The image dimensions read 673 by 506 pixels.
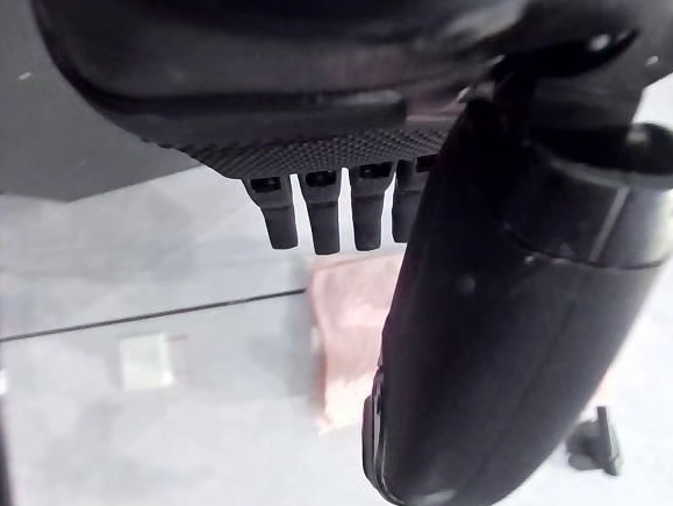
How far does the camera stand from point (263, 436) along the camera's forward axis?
1.783 ft

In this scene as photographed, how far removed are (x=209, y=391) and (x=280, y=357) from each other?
0.14 meters

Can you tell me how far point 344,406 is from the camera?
1.457ft

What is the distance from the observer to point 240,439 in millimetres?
552

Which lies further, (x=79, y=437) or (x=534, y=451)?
(x=79, y=437)

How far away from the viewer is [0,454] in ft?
2.17

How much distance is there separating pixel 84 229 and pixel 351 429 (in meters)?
0.57

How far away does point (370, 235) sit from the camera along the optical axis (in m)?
0.16

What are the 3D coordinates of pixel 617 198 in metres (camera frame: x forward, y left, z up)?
(0.038, -0.031, 0.006)

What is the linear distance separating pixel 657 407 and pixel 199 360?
25.53 inches

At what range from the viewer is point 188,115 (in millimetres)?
59

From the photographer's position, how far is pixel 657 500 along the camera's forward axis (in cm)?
42.0

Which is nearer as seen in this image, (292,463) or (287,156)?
(287,156)

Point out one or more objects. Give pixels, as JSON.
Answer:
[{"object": "pink towel", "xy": [345, 343]}]

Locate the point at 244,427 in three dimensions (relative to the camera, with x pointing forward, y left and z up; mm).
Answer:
(551, 145, -277)

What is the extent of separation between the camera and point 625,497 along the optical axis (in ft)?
1.40

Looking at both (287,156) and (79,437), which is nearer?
(287,156)

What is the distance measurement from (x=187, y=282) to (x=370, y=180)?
532 mm
